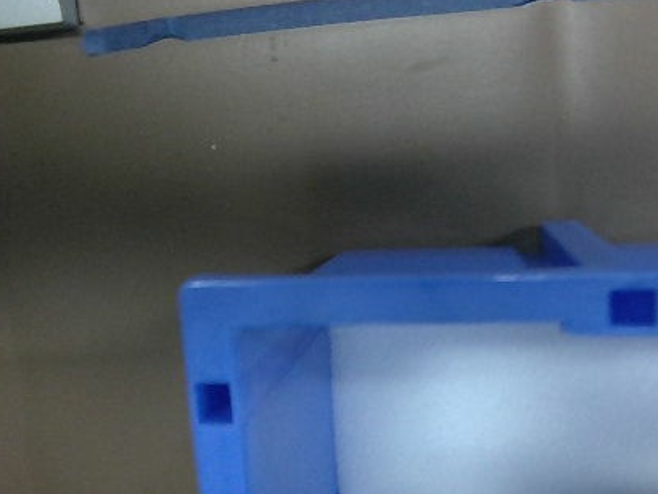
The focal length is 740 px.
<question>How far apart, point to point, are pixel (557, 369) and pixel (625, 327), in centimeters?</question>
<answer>12.7 centimetres</answer>
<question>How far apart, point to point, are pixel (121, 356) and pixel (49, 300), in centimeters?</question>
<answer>4.0 centimetres</answer>
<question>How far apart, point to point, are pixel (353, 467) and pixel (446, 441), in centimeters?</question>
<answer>4.0 centimetres</answer>
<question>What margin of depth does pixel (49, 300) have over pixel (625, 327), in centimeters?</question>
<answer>17.0 centimetres</answer>
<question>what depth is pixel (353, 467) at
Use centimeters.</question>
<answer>30.2 centimetres</answer>
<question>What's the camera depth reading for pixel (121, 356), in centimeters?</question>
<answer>33.1 centimetres</answer>
